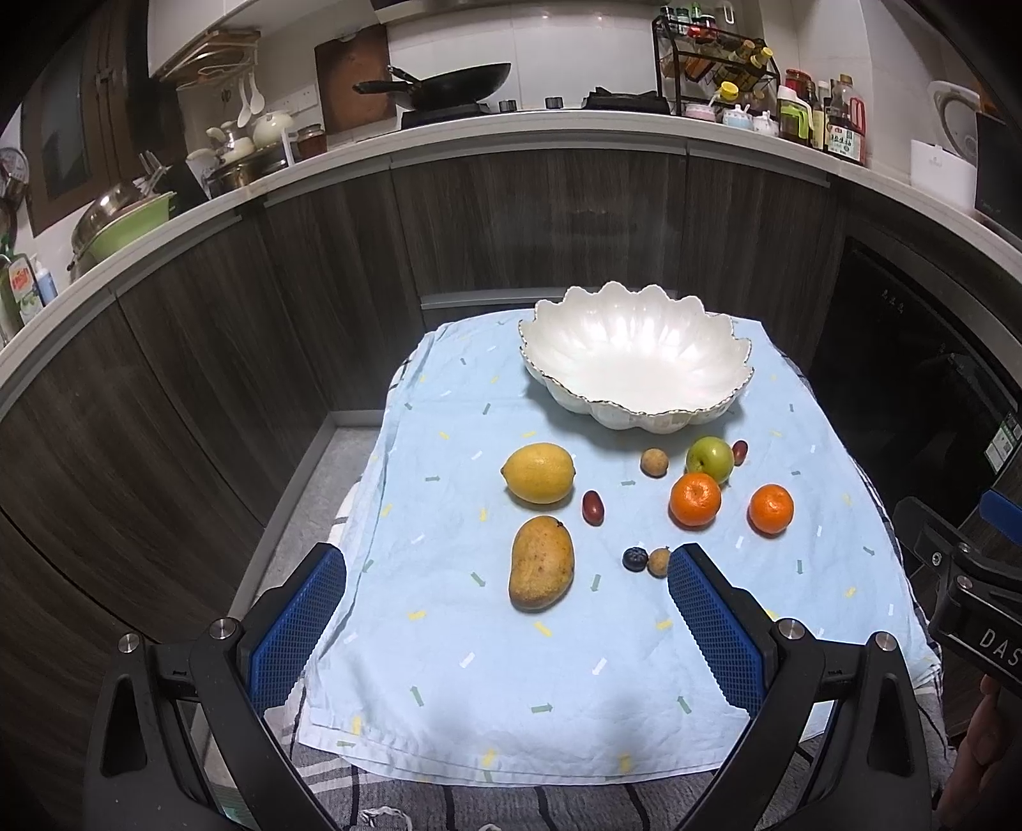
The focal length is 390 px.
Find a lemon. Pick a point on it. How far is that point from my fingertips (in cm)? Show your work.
Where the fingertips would meet: pixel (505, 537), depth ≈ 13.1 cm
Lemon: pixel (537, 472), depth ≈ 32.7 cm
Ahead = object depth − fingertip depth = 32.7 − 13.1 = 19.6 cm
Right of the fingertips ≈ 2.6 cm
Down from the fingertips ≈ -0.4 cm
Distance = √(ahead² + right² + down²) = √(19.6² + 2.6² + (-0.4)²) = 19.8 cm
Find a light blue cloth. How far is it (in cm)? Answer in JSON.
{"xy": [427, 679], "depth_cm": 24.3}
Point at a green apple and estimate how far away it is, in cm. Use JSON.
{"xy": [711, 454], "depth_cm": 32.4}
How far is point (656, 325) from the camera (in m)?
0.515
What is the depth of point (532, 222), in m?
0.700
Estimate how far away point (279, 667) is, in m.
0.063
